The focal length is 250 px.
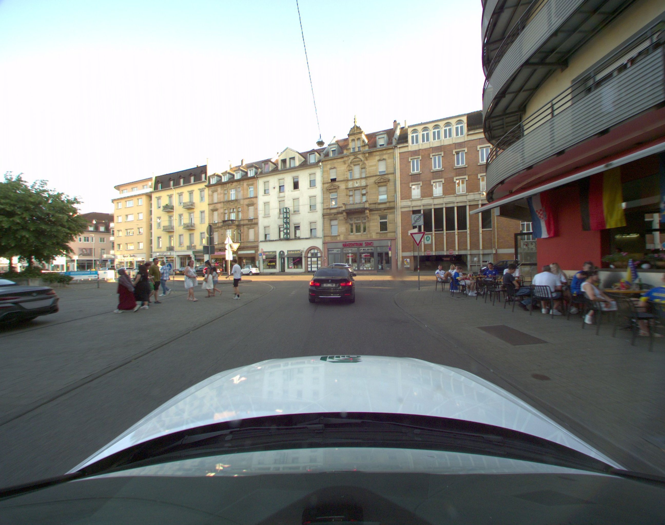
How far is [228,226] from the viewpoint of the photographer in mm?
42288

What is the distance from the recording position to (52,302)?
6868 millimetres

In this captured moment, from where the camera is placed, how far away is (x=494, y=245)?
94.4 feet

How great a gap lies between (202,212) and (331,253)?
27.3 m

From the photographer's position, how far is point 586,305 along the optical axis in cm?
512

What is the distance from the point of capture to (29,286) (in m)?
6.64

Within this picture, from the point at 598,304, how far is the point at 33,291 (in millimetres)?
13045

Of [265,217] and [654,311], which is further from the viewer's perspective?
[265,217]

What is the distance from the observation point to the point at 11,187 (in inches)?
591

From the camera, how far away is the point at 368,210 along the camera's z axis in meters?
33.7

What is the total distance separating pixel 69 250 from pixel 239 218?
2597cm

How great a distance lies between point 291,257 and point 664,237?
40.8 metres

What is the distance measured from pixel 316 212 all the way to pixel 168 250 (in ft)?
108

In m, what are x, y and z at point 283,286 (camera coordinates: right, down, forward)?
(-3.80, 1.79, 17.73)

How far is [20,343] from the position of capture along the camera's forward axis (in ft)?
17.3

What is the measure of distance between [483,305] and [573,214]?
3.53m

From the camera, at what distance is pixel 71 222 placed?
56.4ft

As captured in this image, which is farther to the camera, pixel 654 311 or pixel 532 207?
pixel 532 207

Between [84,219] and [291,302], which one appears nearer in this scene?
[291,302]

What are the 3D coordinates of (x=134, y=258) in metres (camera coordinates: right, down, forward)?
(-43.97, -0.53, 53.86)

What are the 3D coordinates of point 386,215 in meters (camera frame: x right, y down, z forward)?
(6.65, -6.05, 33.66)

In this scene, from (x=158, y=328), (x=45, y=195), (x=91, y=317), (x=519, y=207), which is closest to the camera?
(x=158, y=328)

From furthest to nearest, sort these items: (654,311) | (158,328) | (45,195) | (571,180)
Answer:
(45,195), (158,328), (571,180), (654,311)
